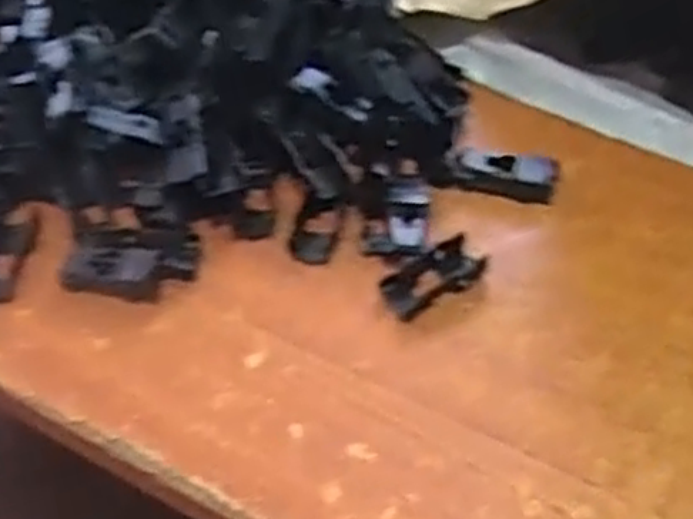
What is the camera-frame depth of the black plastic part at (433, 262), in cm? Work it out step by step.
Edge pixels: (389, 308), (485, 256)
Real span across the line of sight ≈ 5.4 cm
Apparent span = √((485 - 389)² + (308 - 256)²) = 109 px
Focal length ≈ 1020 px
Depth = focal length · real span / apparent span = 1020 · 5.4 / 109 = 50.5 cm
